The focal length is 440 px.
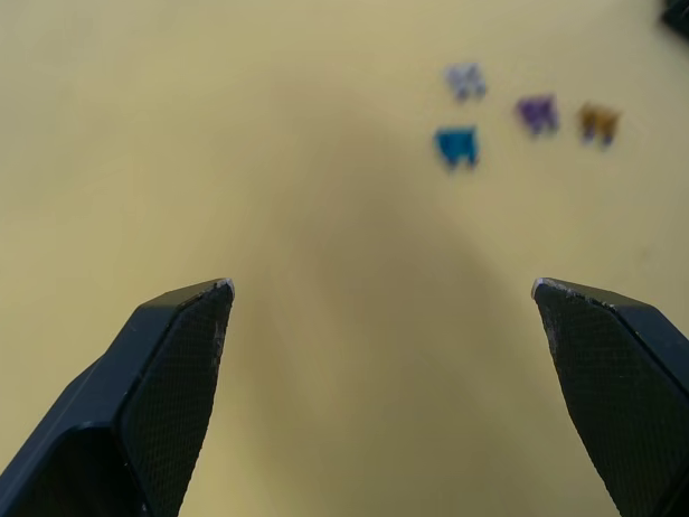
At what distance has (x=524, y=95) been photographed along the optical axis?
0.232 m

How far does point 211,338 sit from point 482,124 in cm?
18.5

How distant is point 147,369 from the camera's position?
0.061 meters

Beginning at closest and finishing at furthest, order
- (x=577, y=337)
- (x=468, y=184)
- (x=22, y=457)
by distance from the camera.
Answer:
(x=22, y=457) → (x=577, y=337) → (x=468, y=184)

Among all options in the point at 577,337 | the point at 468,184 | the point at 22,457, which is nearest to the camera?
the point at 22,457

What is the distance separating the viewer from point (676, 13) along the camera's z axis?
0.242 meters

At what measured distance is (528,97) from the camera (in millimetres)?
232

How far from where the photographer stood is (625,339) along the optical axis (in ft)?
0.229

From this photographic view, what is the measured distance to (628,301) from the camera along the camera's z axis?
77 millimetres

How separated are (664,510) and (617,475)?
0.010 metres

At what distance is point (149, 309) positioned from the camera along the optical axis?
0.073m

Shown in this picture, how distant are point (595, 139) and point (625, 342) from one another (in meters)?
0.191

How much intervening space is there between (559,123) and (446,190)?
0.079m

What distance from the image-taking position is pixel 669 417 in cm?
6.1

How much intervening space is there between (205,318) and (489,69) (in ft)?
0.715

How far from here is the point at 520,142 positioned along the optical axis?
0.719ft

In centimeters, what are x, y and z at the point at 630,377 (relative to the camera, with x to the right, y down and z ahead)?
(4.5, 1.9, 6.9)

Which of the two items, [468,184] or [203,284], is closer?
[203,284]

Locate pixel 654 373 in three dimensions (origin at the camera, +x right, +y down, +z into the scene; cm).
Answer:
(4.5, 1.7, 6.4)

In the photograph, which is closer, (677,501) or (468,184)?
(677,501)

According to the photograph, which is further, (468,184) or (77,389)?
(468,184)

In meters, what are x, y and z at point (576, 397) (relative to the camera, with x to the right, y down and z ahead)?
(0.045, 0.027, 0.086)
